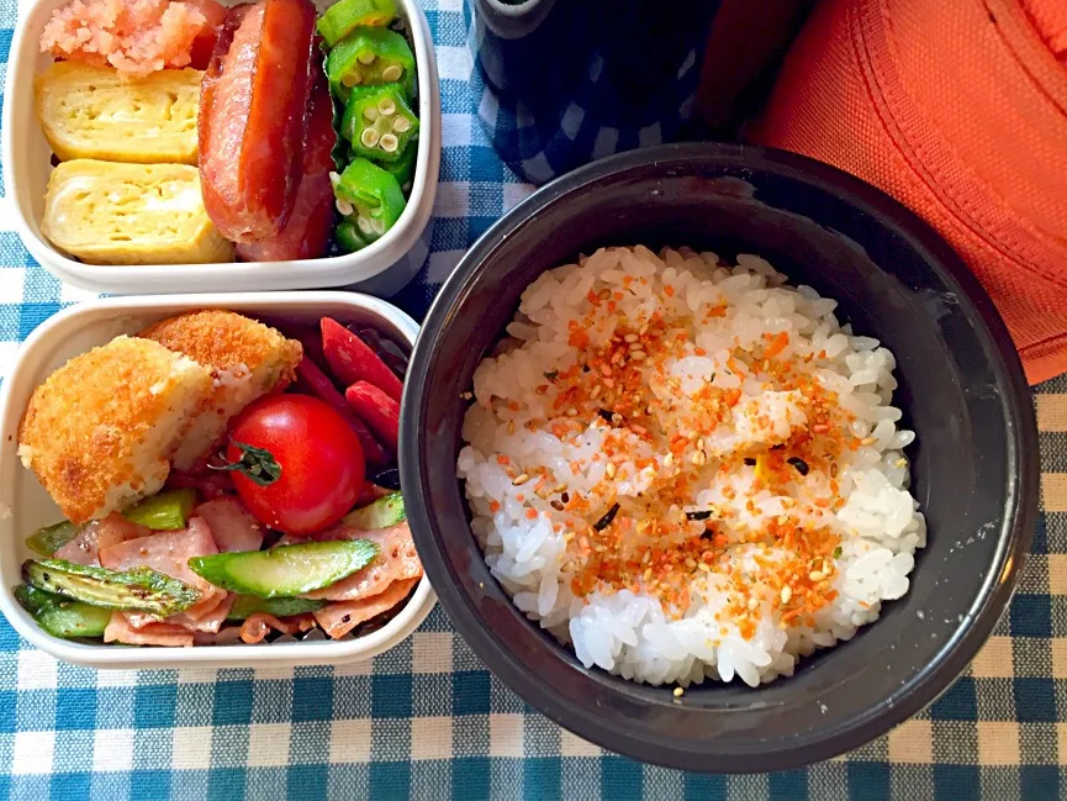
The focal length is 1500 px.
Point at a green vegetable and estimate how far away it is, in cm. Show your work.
Position in the image: (284, 567)
Opposite edges: (197, 574), (375, 554)
Apparent span = sqrt((375 - 197)**2 + (574 - 554)**2) = 179 px
Actual span ~ 3.7 cm
Distance from the camera = focal length * actual span / apparent span = 1500 * 3.7 / 179 = 31.0 cm
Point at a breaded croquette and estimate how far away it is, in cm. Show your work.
Position in the image: (110, 425)
Opposite edges: (46, 486), (181, 356)
Apparent span = sqrt((181 - 46)**2 + (486 - 356)**2) = 187 px
Actual span ~ 3.9 cm
Distance from the camera = focal length * actual span / apparent span = 1500 * 3.9 / 187 = 31.3 cm
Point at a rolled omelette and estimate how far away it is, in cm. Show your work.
Position in the image: (131, 214)
Opposite edges: (47, 199), (232, 246)
Apparent span = sqrt((232 - 47)**2 + (246 - 199)**2) = 191 px
Actual span ~ 4.2 cm
Distance from the camera = focal length * actual span / apparent span = 1500 * 4.2 / 191 = 33.0 cm
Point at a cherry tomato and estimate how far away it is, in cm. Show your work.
Position in the image: (295, 463)
Opposite edges: (251, 404), (338, 521)
Apparent span = sqrt((338 - 251)**2 + (521 - 404)**2) = 146 px
Actual span ~ 3.1 cm
Distance from the camera = focal length * actual span / apparent span = 1500 * 3.1 / 146 = 31.8 cm
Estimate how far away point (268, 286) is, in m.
0.326
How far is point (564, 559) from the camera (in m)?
0.296
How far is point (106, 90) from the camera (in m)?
0.335
